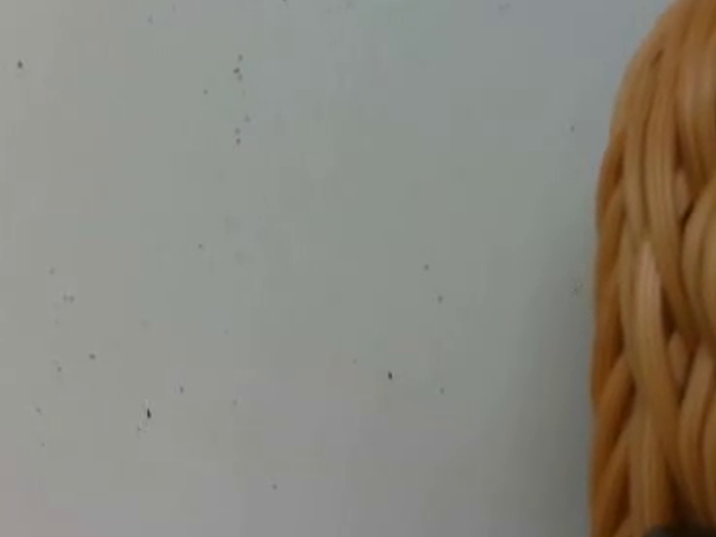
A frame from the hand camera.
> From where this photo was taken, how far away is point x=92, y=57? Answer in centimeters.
Looks like 19.7 cm.
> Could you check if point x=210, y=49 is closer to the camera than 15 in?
Yes
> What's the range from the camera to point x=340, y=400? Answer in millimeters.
Looks like 226 mm.
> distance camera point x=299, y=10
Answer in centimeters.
The depth is 21.9 cm.
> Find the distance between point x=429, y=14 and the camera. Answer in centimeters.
It's about 23.6 cm away.
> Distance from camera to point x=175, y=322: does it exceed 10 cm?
Yes
